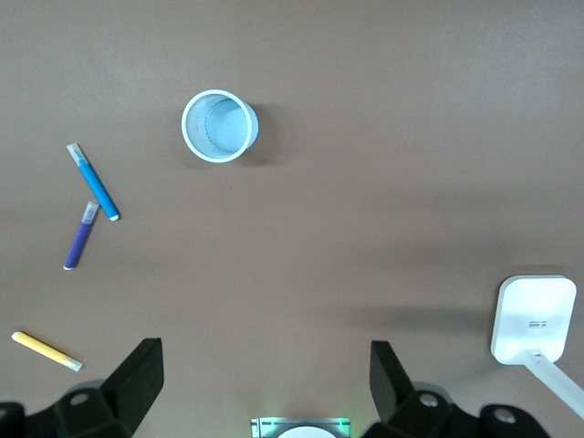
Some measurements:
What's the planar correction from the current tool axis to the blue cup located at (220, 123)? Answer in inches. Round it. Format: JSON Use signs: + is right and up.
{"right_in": -4, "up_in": 6}
